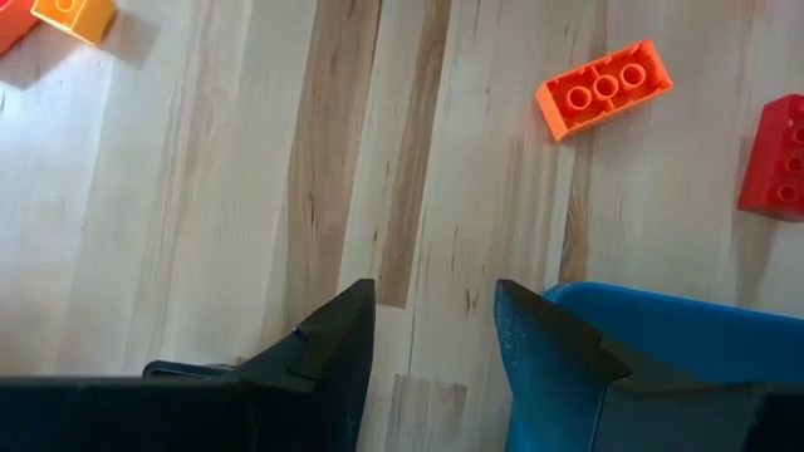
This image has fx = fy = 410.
Judging by the image, how wide do you think the block at 623,79 is?

approximately 32 millimeters

